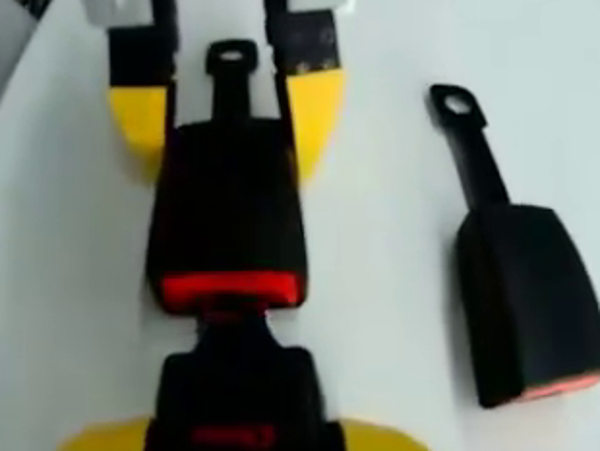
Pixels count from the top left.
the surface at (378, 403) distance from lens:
129 millimeters.
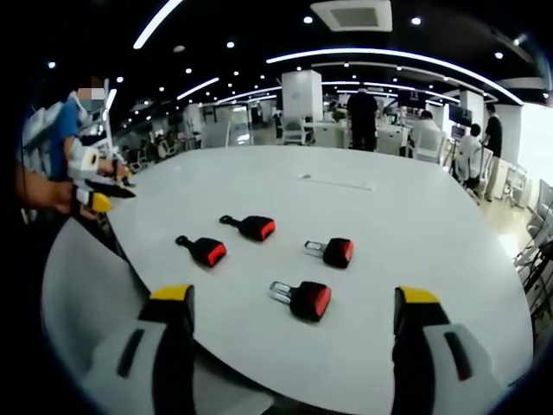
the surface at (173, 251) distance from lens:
352 millimeters.
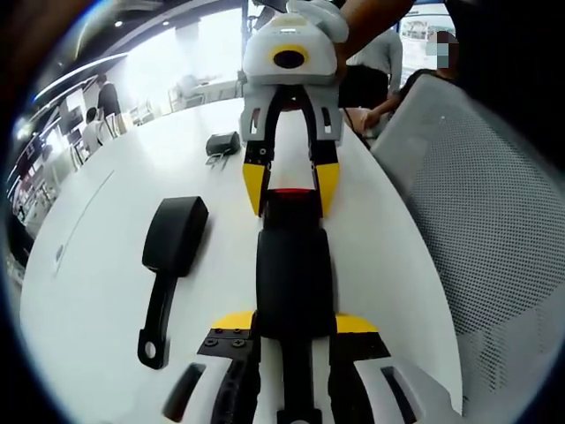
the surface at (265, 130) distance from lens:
153 millimeters.
